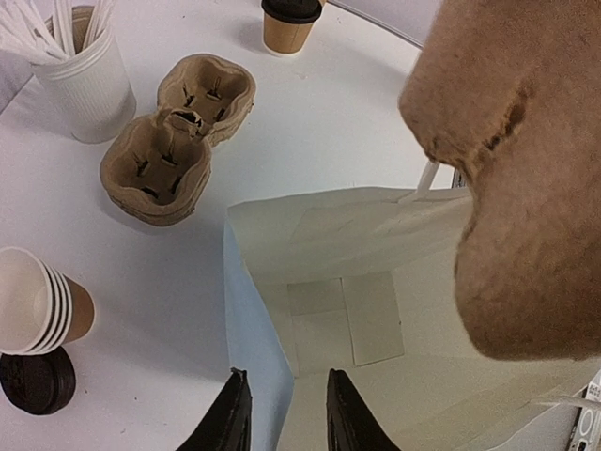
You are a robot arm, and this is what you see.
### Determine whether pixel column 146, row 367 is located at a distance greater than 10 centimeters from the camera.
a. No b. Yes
b

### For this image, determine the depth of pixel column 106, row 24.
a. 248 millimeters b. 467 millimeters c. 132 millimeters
a

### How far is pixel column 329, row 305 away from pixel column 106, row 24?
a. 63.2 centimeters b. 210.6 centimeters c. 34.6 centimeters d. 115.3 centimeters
c

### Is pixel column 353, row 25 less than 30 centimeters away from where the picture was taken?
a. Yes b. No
b

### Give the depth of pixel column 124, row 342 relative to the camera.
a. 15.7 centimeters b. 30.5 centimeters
b

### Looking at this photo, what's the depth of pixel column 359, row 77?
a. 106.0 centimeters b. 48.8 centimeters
b

